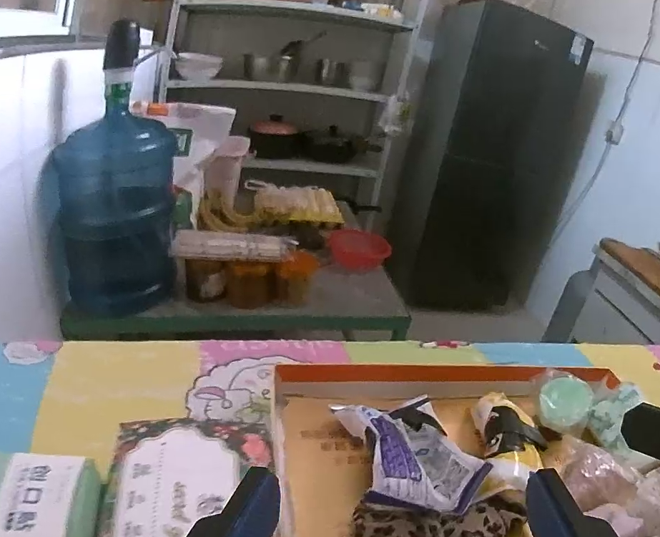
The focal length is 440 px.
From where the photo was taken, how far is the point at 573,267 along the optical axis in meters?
1.932

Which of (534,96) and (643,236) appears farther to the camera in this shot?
(534,96)

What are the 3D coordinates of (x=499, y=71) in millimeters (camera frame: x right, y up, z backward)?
(655, 856, -1629)

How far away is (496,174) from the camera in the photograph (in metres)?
1.864

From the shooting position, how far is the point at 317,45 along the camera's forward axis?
1963 mm

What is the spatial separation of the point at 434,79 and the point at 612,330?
1433 mm

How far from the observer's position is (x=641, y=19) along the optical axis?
4.750 ft

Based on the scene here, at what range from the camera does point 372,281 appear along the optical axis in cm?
112.8

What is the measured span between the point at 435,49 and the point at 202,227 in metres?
1.466

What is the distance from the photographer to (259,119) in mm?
2050

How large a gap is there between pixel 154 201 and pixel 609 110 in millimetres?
1949

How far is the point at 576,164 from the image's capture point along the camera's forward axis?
6.335ft

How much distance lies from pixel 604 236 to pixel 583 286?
0.516 m

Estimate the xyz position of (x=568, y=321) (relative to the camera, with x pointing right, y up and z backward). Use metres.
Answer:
(0.826, -0.164, -1.374)

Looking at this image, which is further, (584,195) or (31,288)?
(584,195)

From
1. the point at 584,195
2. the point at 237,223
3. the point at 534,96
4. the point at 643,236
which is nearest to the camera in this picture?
the point at 237,223

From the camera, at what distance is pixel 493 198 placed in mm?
1922

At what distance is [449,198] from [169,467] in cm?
185.3

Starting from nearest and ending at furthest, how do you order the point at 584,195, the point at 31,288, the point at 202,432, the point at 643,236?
1. the point at 202,432
2. the point at 31,288
3. the point at 643,236
4. the point at 584,195

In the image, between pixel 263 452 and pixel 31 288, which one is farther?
pixel 31 288

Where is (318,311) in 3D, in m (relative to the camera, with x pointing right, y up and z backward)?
(-0.026, -0.094, -0.978)

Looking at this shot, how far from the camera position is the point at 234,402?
0.301 metres

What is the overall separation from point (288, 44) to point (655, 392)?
2.065 meters
